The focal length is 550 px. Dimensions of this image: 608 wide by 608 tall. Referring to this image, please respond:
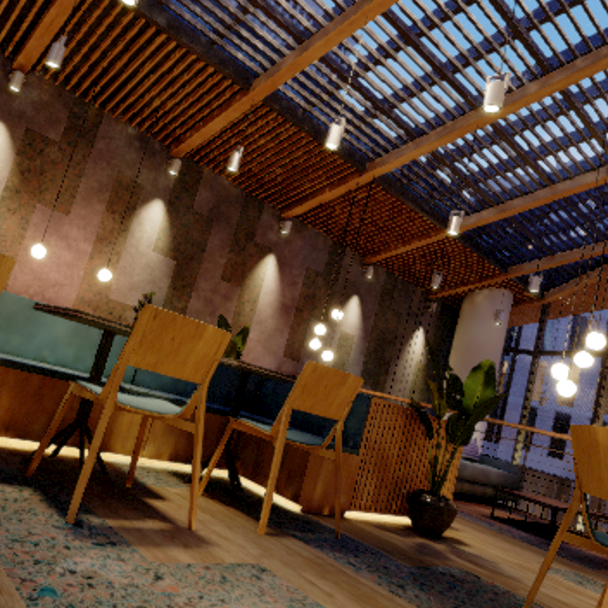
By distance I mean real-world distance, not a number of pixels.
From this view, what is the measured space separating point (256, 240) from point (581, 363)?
245 inches

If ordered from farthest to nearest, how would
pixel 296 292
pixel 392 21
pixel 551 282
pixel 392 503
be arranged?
pixel 551 282 > pixel 296 292 > pixel 392 21 > pixel 392 503

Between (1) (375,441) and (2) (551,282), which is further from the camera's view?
(2) (551,282)

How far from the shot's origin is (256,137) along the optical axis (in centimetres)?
910

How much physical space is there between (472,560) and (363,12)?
19.9 ft

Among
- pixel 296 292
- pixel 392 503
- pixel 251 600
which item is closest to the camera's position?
pixel 251 600

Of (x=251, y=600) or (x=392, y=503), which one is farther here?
(x=392, y=503)

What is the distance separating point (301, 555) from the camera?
2.44 meters

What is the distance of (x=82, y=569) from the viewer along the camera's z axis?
5.24ft

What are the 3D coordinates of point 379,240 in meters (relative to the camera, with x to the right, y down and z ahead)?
(1.62, -1.40, 12.41)

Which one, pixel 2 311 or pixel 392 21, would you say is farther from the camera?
pixel 392 21

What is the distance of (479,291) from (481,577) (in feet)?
39.6

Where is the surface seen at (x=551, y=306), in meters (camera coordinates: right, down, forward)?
(6.75, 0.07, 15.78)

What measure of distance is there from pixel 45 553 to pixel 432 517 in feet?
9.05

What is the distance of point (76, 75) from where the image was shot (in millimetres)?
7921

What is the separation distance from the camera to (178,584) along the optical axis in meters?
1.70

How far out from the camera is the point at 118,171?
8819 mm

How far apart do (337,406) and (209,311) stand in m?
7.45

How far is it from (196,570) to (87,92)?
835 cm

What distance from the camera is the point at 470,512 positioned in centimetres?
598

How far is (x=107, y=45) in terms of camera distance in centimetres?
763

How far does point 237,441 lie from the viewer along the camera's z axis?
3903 mm

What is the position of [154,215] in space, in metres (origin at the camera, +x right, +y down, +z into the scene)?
(-2.59, -1.53, 9.30)
